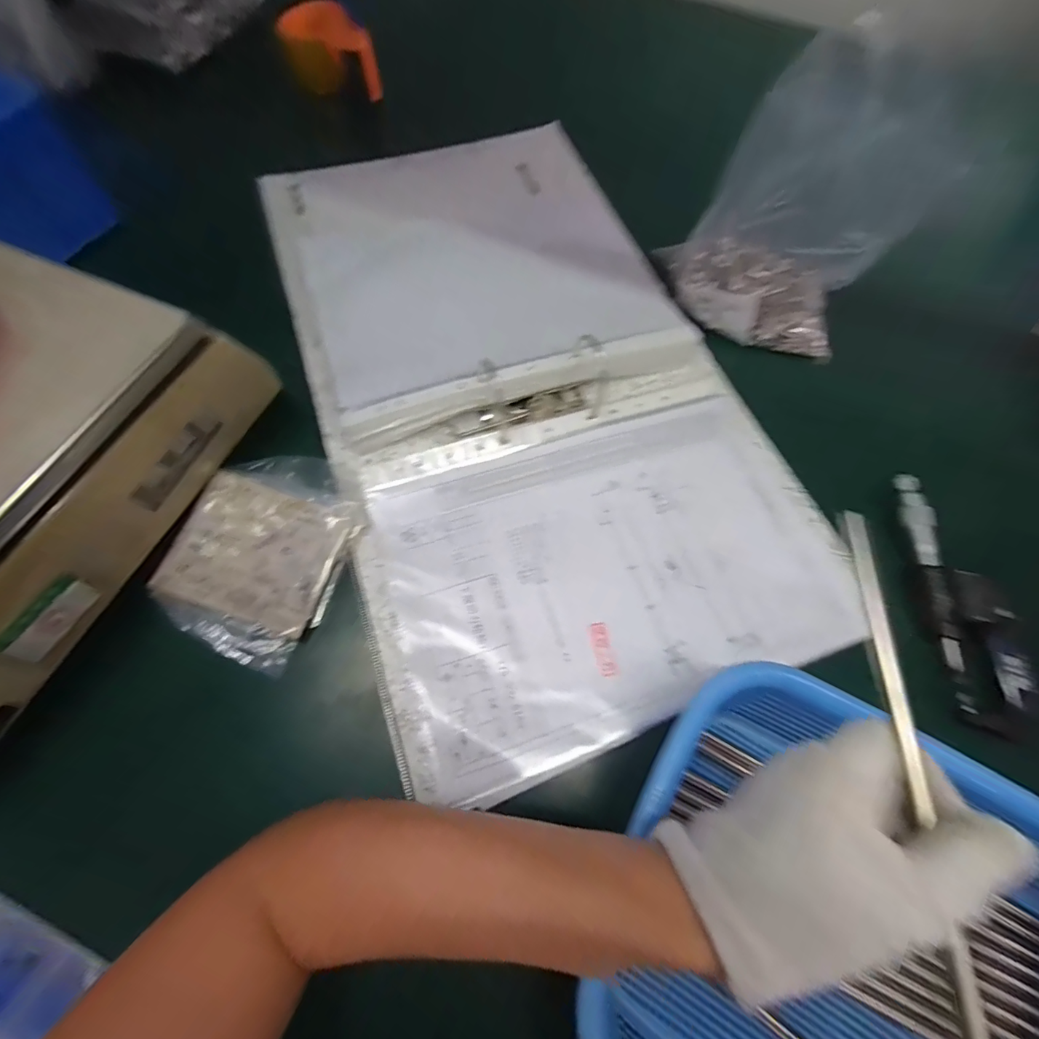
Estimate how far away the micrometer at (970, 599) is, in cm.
34.5
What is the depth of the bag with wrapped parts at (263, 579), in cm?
33.1
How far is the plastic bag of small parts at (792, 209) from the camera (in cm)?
38.5
